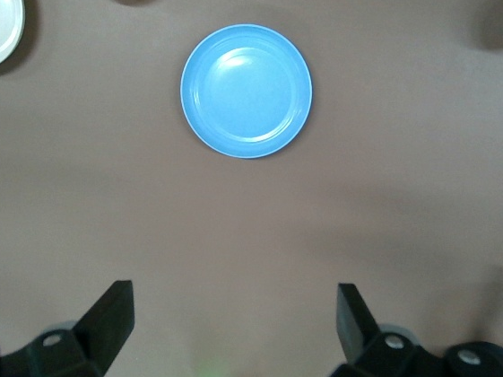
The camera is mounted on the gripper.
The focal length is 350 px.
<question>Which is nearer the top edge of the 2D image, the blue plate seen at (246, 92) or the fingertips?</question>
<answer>the blue plate seen at (246, 92)</answer>
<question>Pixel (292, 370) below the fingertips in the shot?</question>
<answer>yes</answer>
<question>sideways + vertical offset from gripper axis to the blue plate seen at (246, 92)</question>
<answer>0.9 centimetres left, then 12.8 centimetres up</answer>
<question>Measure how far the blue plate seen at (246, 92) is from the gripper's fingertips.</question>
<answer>41.4 centimetres</answer>
